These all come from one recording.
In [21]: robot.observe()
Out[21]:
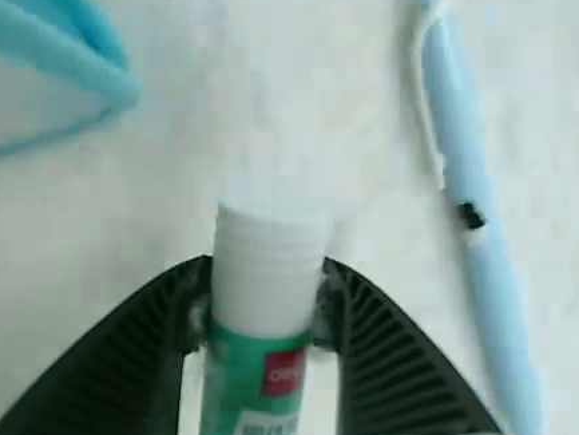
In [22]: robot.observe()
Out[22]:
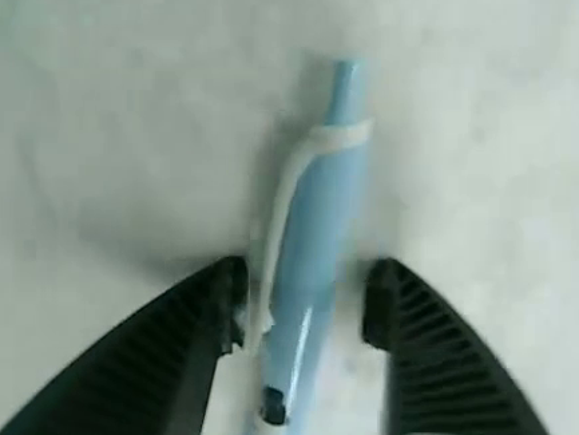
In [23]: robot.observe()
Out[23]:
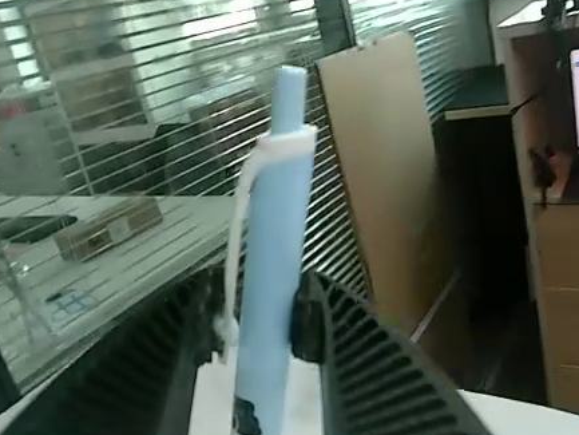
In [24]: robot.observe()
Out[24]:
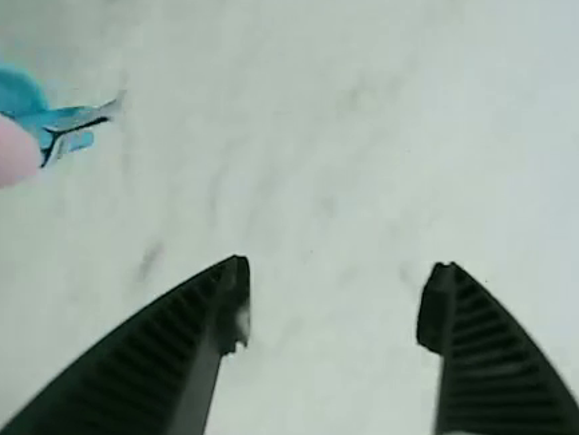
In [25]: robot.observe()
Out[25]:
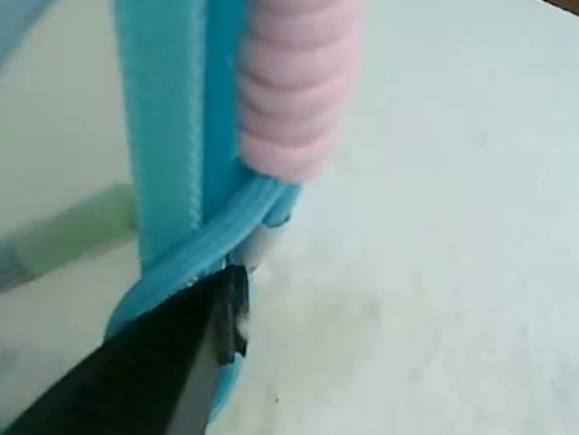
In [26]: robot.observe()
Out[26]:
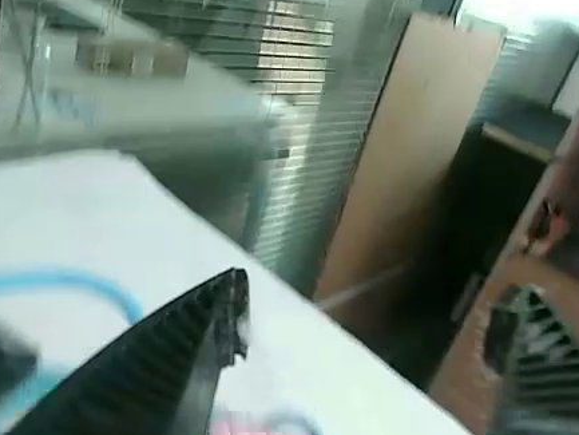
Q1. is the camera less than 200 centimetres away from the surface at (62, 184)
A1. Yes.

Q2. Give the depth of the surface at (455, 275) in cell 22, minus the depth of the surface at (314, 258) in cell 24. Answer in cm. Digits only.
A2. -18.5

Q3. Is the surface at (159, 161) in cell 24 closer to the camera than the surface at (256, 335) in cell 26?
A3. Yes.

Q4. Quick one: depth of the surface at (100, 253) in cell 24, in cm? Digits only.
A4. 30.2

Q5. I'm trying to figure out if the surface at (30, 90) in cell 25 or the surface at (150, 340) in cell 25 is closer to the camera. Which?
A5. surface at (150, 340) in cell 25

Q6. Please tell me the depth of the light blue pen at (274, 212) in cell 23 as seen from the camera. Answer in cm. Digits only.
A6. 12.4

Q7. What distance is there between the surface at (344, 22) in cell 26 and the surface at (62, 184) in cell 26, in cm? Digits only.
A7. 70.0

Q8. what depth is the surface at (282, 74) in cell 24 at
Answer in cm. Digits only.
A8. 32.0

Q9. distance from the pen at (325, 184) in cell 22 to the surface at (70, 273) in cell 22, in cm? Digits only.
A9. 6.4

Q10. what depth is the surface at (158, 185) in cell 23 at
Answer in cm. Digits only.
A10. 108.5

